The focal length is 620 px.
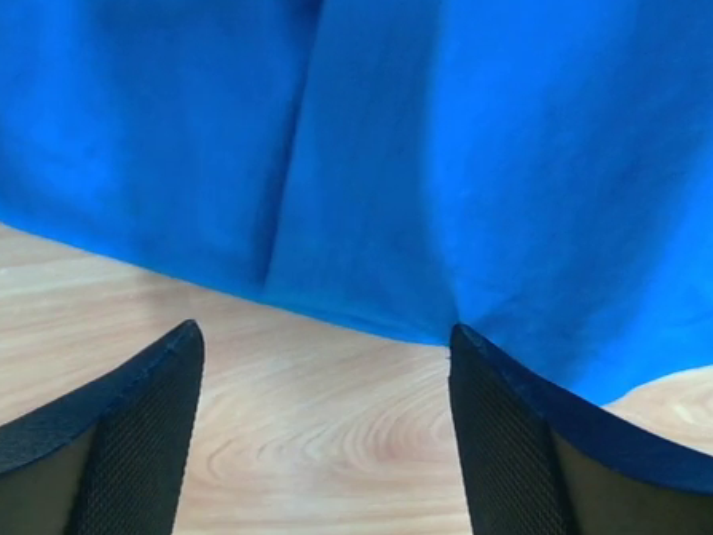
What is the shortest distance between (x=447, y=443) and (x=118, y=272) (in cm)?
10.8

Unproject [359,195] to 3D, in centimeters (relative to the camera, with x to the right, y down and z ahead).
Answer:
(0.1, -1.5, 13.4)

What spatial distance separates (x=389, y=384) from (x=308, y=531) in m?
0.071

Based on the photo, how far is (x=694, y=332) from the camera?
0.154 metres

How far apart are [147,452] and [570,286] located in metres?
0.094

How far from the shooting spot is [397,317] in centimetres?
14.9

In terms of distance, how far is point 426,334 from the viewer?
153 millimetres

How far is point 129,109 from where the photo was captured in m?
0.126

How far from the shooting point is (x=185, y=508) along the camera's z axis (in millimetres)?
200

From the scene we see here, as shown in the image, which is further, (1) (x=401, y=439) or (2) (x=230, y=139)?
(1) (x=401, y=439)

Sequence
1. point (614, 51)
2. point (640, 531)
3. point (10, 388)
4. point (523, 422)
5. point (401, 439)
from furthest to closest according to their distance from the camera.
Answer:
point (401, 439) > point (10, 388) > point (614, 51) > point (523, 422) > point (640, 531)

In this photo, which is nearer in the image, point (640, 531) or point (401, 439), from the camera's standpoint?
point (640, 531)

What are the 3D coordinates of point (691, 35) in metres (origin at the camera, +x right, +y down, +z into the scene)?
(0.061, -0.042, 0.114)

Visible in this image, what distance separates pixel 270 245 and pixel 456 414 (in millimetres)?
57

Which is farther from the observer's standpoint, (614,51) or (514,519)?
(614,51)

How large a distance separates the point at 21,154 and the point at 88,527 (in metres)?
0.082

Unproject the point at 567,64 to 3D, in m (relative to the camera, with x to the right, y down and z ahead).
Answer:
(0.041, -0.040, 0.123)

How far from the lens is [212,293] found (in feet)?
0.509

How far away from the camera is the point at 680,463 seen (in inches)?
2.85

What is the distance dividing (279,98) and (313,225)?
0.094 ft

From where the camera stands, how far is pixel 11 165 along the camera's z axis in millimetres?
127

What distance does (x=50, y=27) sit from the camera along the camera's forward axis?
0.115 m

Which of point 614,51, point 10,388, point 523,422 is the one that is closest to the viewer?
point 523,422
